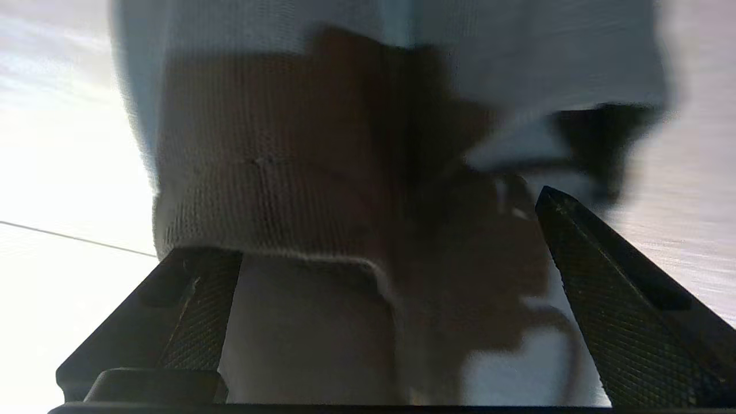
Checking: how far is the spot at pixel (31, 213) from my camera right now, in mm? Around 151 millimeters.
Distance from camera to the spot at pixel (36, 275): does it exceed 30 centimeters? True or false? False.
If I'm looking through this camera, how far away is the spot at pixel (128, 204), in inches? It's 6.0 inches away.
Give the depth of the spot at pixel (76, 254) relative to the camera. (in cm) It's about 15.4 centimeters away.
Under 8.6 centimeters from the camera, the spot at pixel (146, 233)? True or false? False.
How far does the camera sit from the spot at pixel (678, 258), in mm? 166 millimeters or so.
